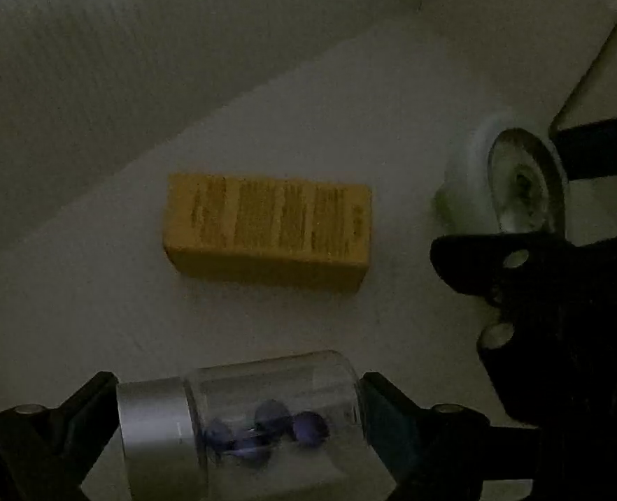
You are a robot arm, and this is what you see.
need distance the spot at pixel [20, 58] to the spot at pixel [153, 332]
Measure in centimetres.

10.9 centimetres.

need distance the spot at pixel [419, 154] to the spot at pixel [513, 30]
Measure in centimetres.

7.3 centimetres.

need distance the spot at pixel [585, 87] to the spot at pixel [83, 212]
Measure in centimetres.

21.7 centimetres.

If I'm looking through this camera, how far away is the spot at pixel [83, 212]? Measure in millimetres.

203 millimetres.

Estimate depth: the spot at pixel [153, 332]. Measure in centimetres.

18.7 centimetres.

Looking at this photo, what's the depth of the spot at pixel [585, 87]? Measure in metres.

0.190 metres.

